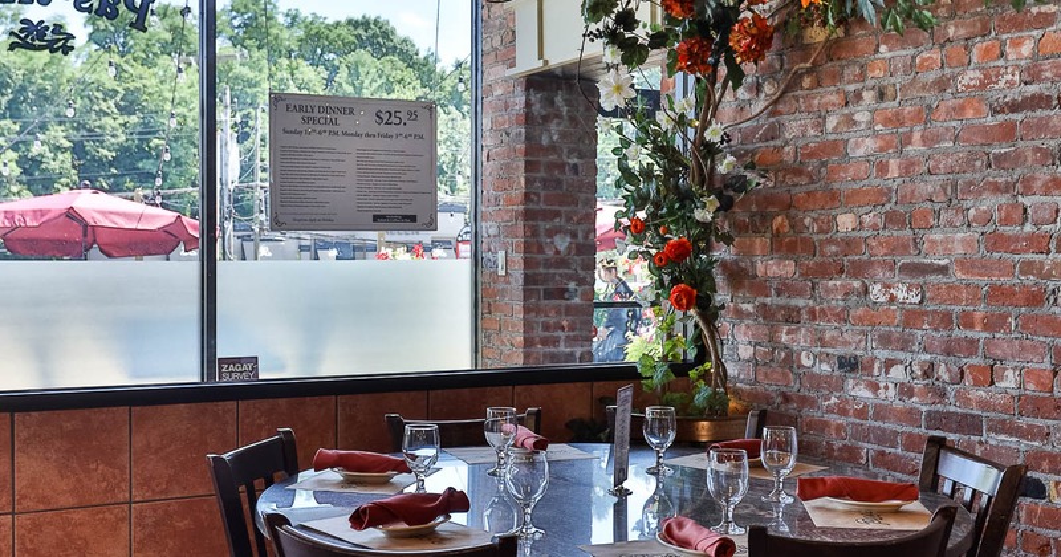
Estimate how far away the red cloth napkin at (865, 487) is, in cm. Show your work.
Edges: (797, 488), (918, 490)
Real size: about 24.9 cm
Apparent size = sqrt((918 - 797)^2 + (490 - 488)^2) = 121 px
Focal length: about 1140 px
Depth = focal length * real size / apparent size = 1140 * 24.9 / 121 = 234.6 cm
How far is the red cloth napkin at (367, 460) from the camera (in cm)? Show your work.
Edges: (312, 459), (407, 464)
Real size: about 21.6 cm
Apparent size = sqrt((407 - 312)^2 + (464 - 459)^2) = 95 px
Depth = focal length * real size / apparent size = 1140 * 21.6 / 95 = 259.2 cm
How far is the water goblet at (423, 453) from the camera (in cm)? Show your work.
Edges: (420, 423), (420, 492)
Real size: about 14.5 cm
Apparent size = 492 - 423 = 69 px
Depth = focal length * real size / apparent size = 1140 * 14.5 / 69 = 239.6 cm
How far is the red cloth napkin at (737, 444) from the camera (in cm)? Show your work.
Edges: (708, 449), (760, 449)
Real size: about 12.8 cm
Apparent size = 760 - 708 = 52 px
Depth = focal length * real size / apparent size = 1140 * 12.8 / 52 = 280.6 cm
